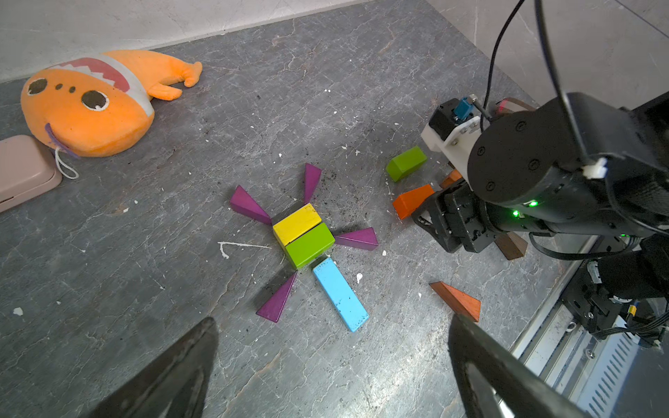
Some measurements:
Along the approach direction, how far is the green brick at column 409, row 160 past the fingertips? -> approximately 30.7 centimetres
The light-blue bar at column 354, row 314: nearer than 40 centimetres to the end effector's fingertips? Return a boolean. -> true
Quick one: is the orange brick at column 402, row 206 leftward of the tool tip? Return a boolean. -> false
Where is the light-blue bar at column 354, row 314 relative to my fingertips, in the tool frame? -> 2.6 centimetres to the right, 16.1 centimetres down and 13.6 centimetres forward
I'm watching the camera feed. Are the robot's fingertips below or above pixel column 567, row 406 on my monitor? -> above
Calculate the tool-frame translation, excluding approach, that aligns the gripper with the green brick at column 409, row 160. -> 12.6 centimetres to the right and 3.0 centimetres down
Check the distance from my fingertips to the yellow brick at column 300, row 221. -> approximately 22.0 centimetres
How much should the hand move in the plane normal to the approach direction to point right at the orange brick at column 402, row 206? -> 10.7 centimetres to the right and 8.1 centimetres down
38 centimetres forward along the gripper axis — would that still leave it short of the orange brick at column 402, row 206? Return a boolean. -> false
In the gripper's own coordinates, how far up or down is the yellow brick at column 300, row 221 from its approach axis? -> 7.5 centimetres down
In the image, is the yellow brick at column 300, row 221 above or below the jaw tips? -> above
